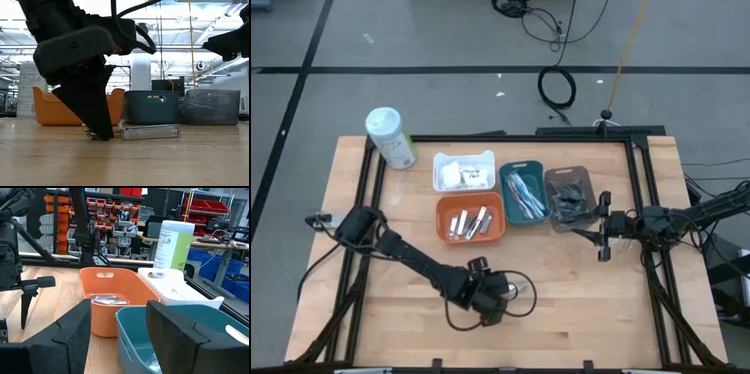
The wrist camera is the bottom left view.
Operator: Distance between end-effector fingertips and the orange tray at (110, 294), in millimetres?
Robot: 430 mm
